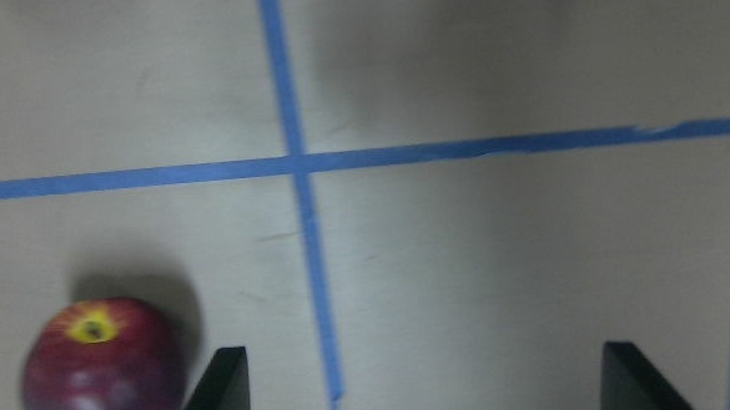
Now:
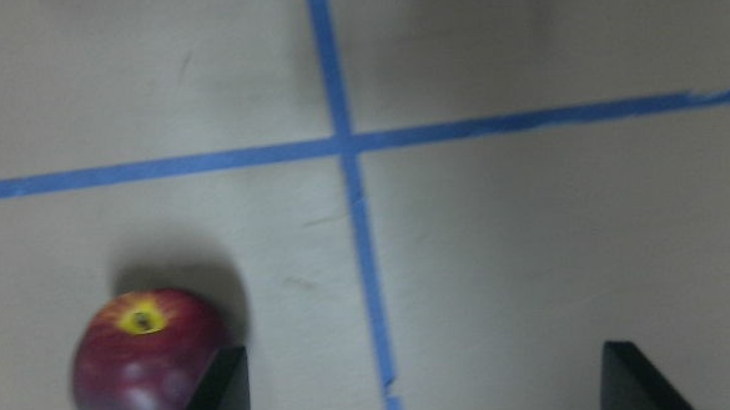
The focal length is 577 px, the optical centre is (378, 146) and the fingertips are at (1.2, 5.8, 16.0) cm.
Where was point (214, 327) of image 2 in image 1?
[163, 337]
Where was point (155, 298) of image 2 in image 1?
[107, 307]
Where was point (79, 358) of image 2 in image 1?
[29, 364]
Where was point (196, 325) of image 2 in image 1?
[146, 336]
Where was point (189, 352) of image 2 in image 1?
[137, 361]
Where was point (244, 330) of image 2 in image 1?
[196, 340]
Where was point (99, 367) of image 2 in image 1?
[48, 374]
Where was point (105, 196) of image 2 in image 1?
[63, 204]
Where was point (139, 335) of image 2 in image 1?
[88, 344]
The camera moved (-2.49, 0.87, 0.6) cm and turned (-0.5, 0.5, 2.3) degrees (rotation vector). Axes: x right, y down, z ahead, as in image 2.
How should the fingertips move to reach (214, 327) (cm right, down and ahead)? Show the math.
Same point in image 1: (163, 337)
Lens distortion: small
Without the rotation = (163, 337) rotated by (0.5, -0.5, -2.3) degrees = (166, 341)
Parallax in x = 166 − 214 = -48 px
Pixels from centre = 166 − 378 = -212 px
Depth = (focal length × move right − pixels from centre × move ahead) ÷ parallax = (577 × (-2.49) − (-212) × 0.6) ÷ (-48) = (-1436.73 − (-127.2)) ÷ (-48) = -1309.53 ÷ (-48) = 27.3 cm
Right of the camera = (x − centre x) × depth ÷ focal length = (214 − 378) × 27.3 ÷ 577 = -7.8 cm
Down from the camera = (y − centre y) × depth ÷ focal length = (327 − 146) × 27.3 ÷ 577 = 8.6 cm
From the fingertips = (right, down, depth) − fingertips = (-7.8, 8.6, 27.3) − (1.2, 5.8, 16.0) = (-9.0, 2.8, 11.3) cm
Between the fingers? no
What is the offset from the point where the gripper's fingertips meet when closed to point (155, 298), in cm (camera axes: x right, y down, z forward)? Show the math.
Same point in image 1: (107, 307)
Lens distortion: small
Without the rotation = (107, 307) rotated by (0.5, -0.5, -2.3) degrees = (108, 313)
Parallax in x = 108 − 155 = -47 px
Pixels from centre = 108 − 378 = -270 px
Depth = (focal length × move right − pixels from centre × move ahead) ÷ parallax = (577 × (-2.49) − (-270) × 0.6) ÷ (-47) = (-1436.73 − (-162)) ÷ (-47) = -1274.73 ÷ (-47) = 27.1 cm
Right of the camera = (x − centre x) × depth ÷ focal length = (155 − 378) × 27.1 ÷ 577 = -10.5 cm
Down from the camera = (y − centre y) × depth ÷ focal length = (298 − 146) × 27.1 ÷ 577 = 7.1 cm
From the fingertips = (right, down, depth) − fingertips = (-10.5, 7.1, 27.1) − (1.2, 5.8, 16.0) = (-11.7, 1.3, 11.1) cm
Between the fingers? no
